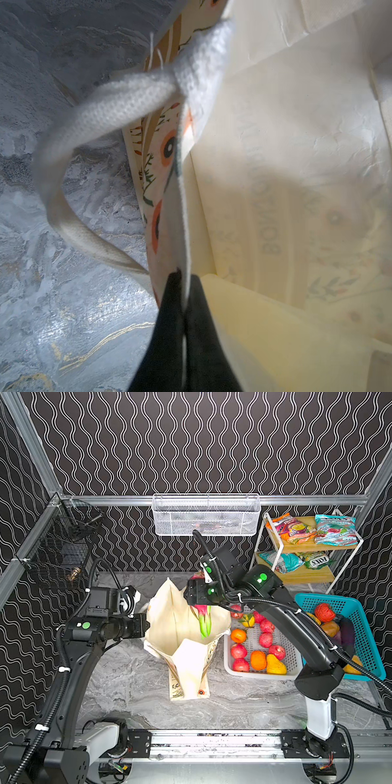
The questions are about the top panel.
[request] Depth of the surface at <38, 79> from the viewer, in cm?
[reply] 27.7
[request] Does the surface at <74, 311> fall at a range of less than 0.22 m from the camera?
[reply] No
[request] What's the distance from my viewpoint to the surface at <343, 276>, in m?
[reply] 0.262
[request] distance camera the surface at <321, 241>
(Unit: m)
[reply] 0.275
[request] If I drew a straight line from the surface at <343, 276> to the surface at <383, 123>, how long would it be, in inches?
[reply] 6.3
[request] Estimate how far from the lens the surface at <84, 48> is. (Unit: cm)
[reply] 30.3
